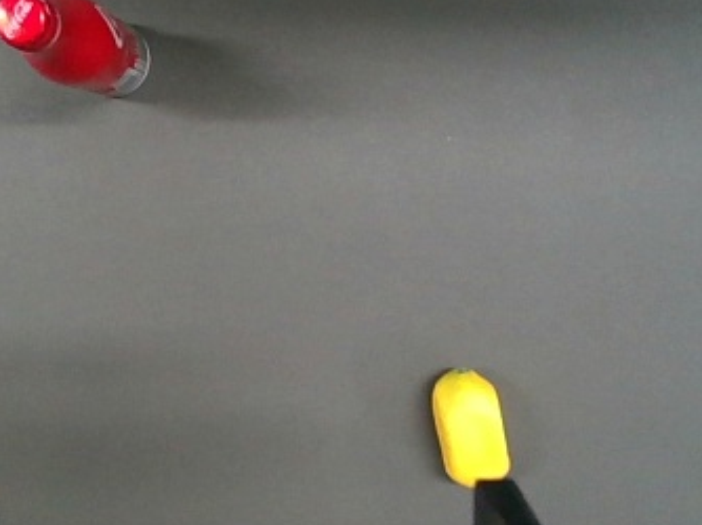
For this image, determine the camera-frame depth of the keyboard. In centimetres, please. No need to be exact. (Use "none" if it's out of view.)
none
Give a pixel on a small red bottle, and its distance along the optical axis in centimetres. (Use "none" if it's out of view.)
(68, 45), 42 centimetres
